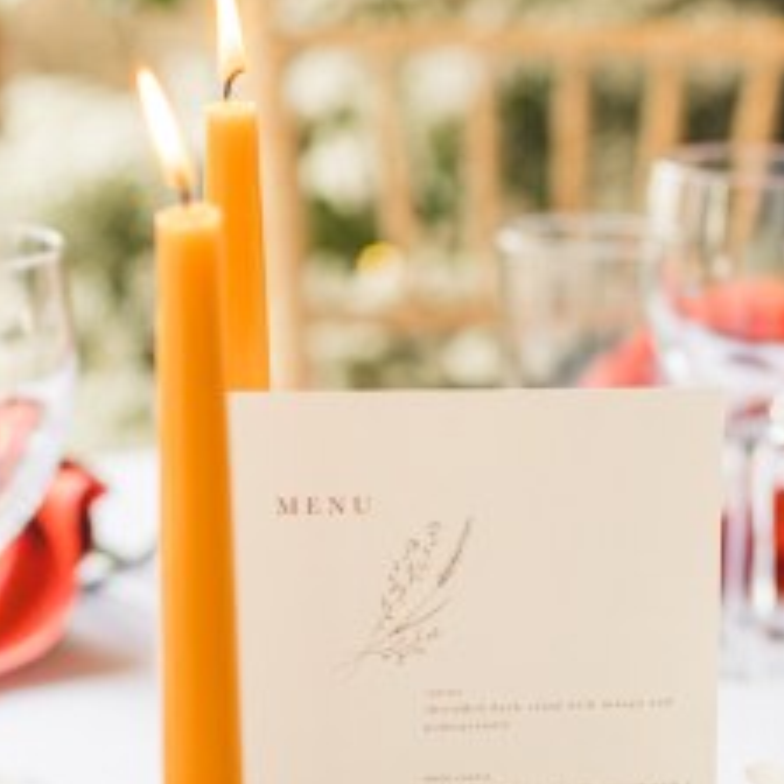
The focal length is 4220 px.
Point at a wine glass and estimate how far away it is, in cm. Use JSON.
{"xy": [754, 327], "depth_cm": 148.0}
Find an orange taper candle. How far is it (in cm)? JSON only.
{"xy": [201, 659], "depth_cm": 98.0}
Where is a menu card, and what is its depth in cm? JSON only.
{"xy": [477, 726], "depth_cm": 109.9}
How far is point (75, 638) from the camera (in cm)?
151.7
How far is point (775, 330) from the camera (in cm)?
147.9
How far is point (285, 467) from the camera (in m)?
1.079
